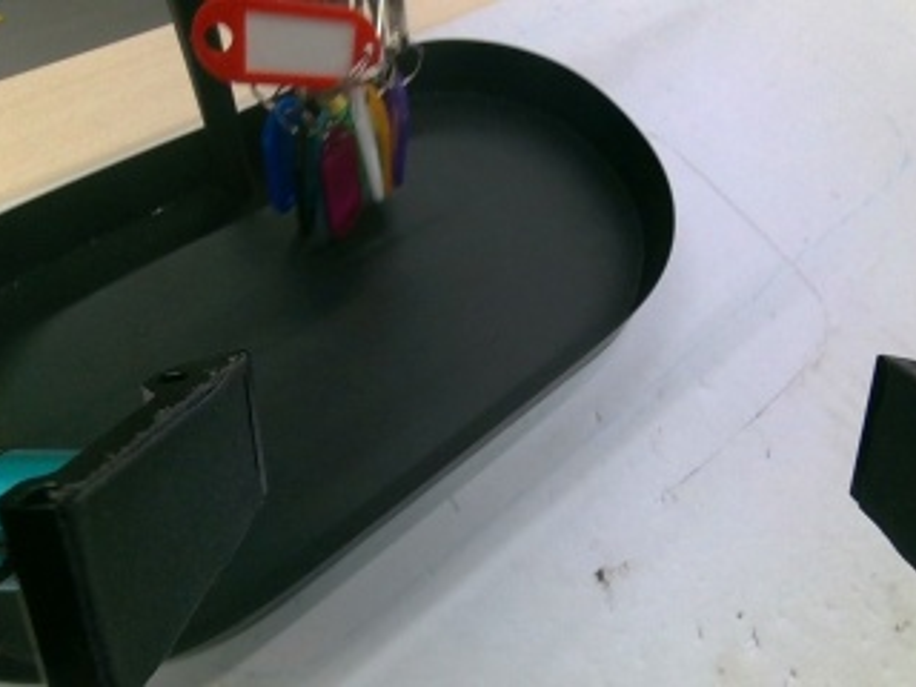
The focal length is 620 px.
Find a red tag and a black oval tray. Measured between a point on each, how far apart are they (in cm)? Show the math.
Red tag: pixel (290, 44), depth ≈ 15.8 cm
Black oval tray: pixel (416, 324), depth ≈ 24.4 cm
Offset in the image plane ≈ 7.2 cm
Depth offset = 24.4 - 15.8 = 8.6 cm
Straight-line distance = √(offset in the image plane² + depth offset²) = √(7.2² + 8.6²) = 11.2 cm
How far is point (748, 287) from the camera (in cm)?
27.9
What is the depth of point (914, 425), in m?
0.09
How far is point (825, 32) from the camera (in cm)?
36.7
